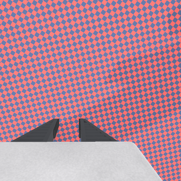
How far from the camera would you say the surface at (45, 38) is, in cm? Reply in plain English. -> Seen from the camera, the surface at (45, 38) lies at a depth of 27.9 cm.
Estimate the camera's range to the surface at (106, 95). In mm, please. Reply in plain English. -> Along the camera's viewing axis, the surface at (106, 95) is 312 mm out.
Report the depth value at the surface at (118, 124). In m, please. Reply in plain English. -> The surface at (118, 124) is at a depth of 0.325 m.
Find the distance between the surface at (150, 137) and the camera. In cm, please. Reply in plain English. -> In camera coordinates, the surface at (150, 137) has a depth of 33.8 cm.
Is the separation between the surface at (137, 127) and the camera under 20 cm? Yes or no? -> no
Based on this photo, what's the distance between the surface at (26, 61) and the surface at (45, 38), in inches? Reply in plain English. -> From the surface at (26, 61) to the surface at (45, 38) it is 2.4 in.
